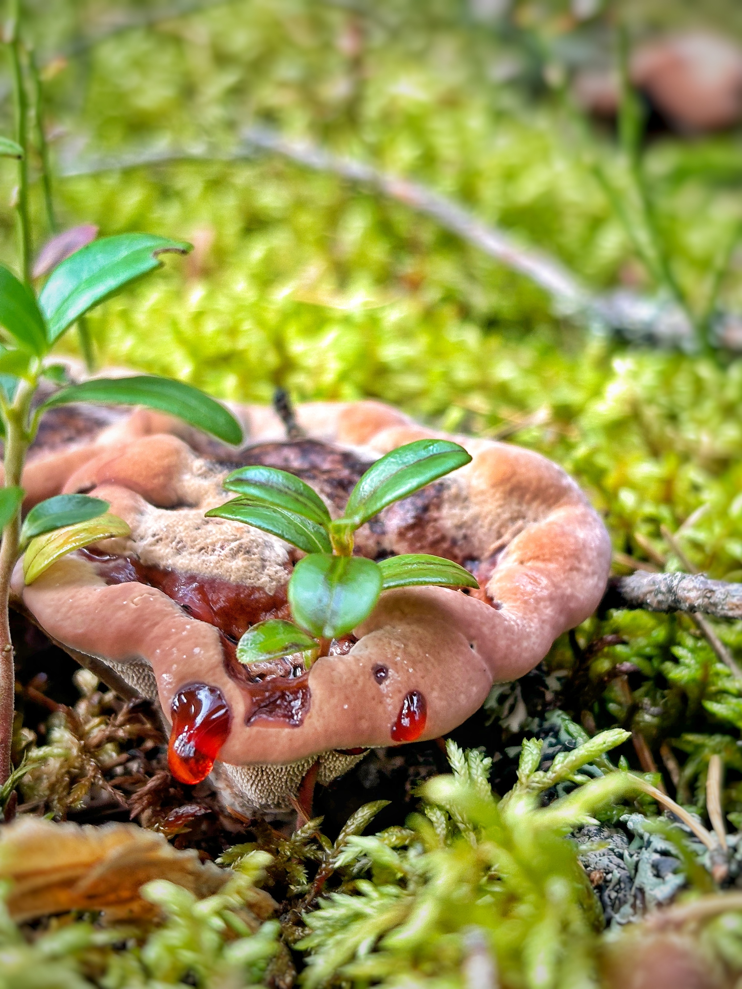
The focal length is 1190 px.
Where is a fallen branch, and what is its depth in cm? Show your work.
Pixel: (389, 187)
Edge pixels: (64, 167), (587, 294)
Size in the image = sqrt((587 - 64)**2 + (294 - 167)**2) = 538 px
Actual size ~ 11.9 cm
Distance = focal length * actual size / size in the image = 1190 * 11.9 / 538 = 26.3 cm
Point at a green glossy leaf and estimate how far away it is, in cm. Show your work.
Pixel: (158, 401)
Edge pixels: (55, 393), (241, 428)
Size in the image = sqrt((241 - 55)**2 + (428 - 393)**2) = 189 px
Actual size ~ 1.9 cm
Distance = focal length * actual size / size in the image = 1190 * 1.9 / 189 = 12.0 cm
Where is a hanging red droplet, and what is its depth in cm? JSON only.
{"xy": [197, 732], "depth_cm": 10.5}
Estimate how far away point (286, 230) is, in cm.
26.2
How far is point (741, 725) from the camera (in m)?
0.139
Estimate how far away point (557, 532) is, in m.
0.130
